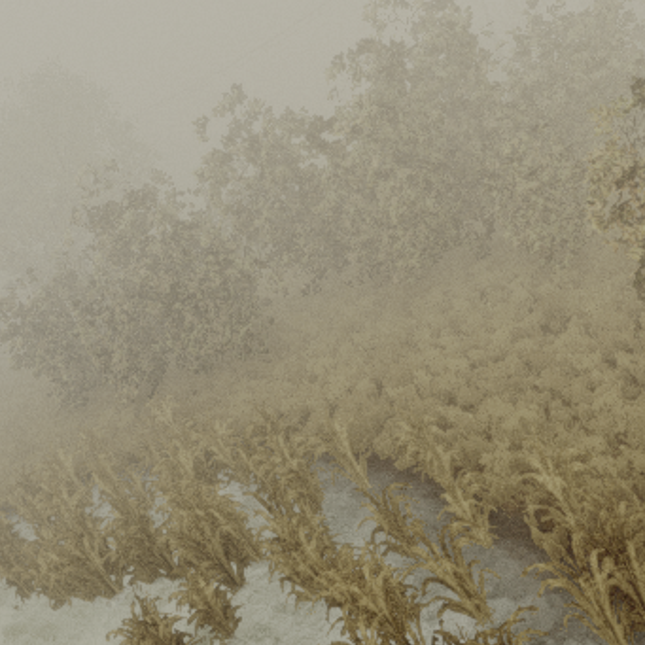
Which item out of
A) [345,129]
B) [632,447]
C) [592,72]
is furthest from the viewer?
[592,72]

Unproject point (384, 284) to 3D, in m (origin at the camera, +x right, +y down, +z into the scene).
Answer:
(1.91, -1.23, 18.99)

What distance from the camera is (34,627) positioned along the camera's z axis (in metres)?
12.5

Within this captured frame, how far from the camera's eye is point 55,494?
513 inches

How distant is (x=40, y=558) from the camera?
11.9 m

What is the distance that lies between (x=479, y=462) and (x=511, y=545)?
135cm

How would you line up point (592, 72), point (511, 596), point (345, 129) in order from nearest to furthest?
point (511, 596) → point (345, 129) → point (592, 72)

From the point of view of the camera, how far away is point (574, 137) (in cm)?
1713

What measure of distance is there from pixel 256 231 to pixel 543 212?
29.7 ft

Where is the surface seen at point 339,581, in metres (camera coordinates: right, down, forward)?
(0.19, 3.29, 7.99)

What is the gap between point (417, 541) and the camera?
914cm

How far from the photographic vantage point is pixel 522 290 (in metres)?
14.0

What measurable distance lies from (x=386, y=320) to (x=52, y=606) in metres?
10.3

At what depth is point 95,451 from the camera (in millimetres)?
15875

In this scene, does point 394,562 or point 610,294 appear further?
point 610,294

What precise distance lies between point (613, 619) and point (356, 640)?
2.72m

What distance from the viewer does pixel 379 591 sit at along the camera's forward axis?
25.5 ft

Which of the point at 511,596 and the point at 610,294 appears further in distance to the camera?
the point at 610,294

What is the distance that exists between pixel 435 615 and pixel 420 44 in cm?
1447

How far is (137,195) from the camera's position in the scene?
64.5 feet

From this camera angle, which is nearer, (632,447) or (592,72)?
(632,447)

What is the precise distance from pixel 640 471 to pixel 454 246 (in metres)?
9.13

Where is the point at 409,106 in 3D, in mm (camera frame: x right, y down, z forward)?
(2083, -5261, 14509)
